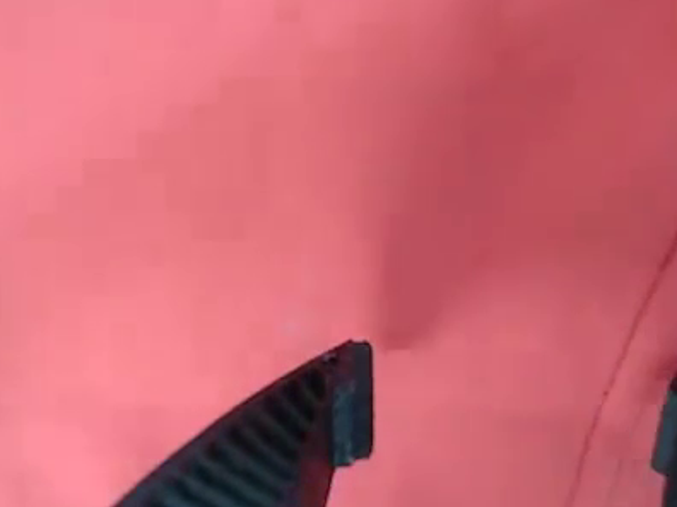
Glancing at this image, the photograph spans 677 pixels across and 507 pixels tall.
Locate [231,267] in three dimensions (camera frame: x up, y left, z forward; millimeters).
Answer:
(-2, 19, 144)

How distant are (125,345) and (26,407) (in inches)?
1.09

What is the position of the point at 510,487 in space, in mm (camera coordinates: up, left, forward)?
(-45, -33, 145)

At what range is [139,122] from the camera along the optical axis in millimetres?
139

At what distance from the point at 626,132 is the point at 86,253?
0.326 ft

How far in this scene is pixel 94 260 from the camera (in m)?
0.15

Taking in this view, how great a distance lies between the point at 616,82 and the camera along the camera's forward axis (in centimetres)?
11.7

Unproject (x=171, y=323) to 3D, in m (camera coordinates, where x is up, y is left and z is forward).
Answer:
(-0.013, 0.031, 0.151)

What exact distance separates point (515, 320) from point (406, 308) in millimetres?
20

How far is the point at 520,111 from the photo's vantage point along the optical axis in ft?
0.40

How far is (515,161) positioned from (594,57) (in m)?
0.02

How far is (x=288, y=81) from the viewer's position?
130mm

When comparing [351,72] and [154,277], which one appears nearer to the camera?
[351,72]

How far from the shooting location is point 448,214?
0.431 ft

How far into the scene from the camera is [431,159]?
0.13 metres

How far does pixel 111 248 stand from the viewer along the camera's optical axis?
0.15m

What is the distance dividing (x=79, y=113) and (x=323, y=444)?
0.240ft

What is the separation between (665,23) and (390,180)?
50 millimetres

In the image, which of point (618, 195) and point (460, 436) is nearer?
point (618, 195)

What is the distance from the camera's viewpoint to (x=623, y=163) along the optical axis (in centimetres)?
12.2
